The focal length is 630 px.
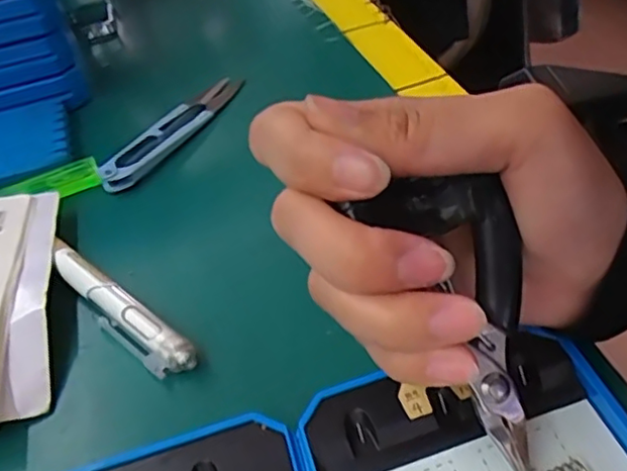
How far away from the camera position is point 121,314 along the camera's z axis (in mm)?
236

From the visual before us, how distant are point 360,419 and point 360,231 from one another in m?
0.064

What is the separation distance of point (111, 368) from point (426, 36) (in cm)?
74.1

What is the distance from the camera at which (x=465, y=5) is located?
0.869m

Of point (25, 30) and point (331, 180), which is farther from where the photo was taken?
point (25, 30)

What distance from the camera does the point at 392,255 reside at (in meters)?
0.151

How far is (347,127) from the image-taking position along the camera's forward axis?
160mm

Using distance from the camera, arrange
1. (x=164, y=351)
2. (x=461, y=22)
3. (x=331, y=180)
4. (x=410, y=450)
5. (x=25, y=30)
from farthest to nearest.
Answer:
(x=461, y=22) > (x=25, y=30) > (x=164, y=351) > (x=410, y=450) > (x=331, y=180)

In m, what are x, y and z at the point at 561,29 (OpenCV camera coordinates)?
(0.475, -0.392, 1.175)

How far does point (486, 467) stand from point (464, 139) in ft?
0.297

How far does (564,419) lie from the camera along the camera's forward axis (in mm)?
179

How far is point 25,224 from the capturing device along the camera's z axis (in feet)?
0.929

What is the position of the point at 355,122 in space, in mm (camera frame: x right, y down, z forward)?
(11, -29, 160)

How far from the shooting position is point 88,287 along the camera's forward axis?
0.252 meters

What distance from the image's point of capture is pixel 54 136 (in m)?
0.399

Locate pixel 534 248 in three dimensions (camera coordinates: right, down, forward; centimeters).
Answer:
(6.1, 0.3, 16.9)

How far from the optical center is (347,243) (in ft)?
0.501

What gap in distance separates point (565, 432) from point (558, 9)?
1143 mm

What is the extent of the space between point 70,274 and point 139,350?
54mm

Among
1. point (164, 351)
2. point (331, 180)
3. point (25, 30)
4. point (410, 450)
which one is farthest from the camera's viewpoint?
point (25, 30)

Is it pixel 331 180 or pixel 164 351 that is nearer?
pixel 331 180

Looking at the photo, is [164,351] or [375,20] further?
[375,20]

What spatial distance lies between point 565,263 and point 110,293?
164mm
